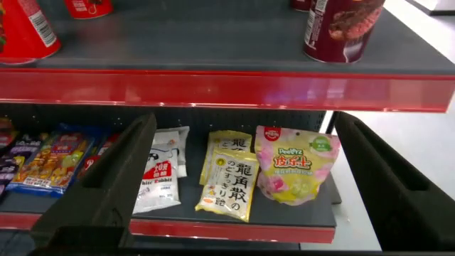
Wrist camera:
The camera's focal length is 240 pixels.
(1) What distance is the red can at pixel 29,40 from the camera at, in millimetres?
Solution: About 258 millimetres
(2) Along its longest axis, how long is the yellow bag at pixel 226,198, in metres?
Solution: About 0.184 metres
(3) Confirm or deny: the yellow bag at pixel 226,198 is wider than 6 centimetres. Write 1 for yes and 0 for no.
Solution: 1
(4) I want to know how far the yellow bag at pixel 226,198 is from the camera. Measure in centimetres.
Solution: About 58.5 centimetres
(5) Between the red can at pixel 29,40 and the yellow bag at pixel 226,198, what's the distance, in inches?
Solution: About 18.7 inches
